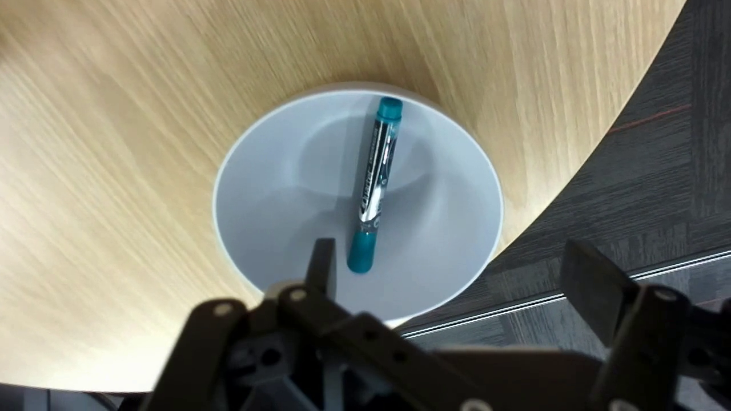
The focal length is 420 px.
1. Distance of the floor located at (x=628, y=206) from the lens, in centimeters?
119.1
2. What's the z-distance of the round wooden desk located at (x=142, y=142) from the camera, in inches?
11.3
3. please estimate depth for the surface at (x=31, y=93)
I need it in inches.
10.5
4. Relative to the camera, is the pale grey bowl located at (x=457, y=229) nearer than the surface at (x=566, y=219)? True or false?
True
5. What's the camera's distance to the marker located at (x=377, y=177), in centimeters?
27.6
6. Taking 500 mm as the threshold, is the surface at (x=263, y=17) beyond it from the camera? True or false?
False
